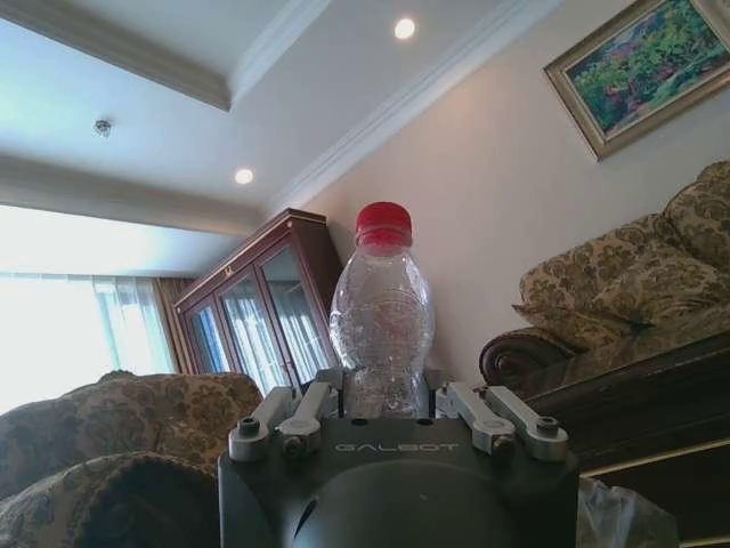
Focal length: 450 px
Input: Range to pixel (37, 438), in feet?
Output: 4.0 feet.
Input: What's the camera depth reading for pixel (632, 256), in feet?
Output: 6.6 feet.
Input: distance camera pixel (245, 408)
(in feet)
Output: 5.9 feet.
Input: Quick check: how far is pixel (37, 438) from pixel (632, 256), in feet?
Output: 7.7 feet.
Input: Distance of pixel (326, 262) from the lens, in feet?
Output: 10.6 feet.
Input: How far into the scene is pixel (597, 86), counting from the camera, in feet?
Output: 7.9 feet.
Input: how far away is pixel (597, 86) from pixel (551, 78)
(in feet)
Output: 0.8 feet.
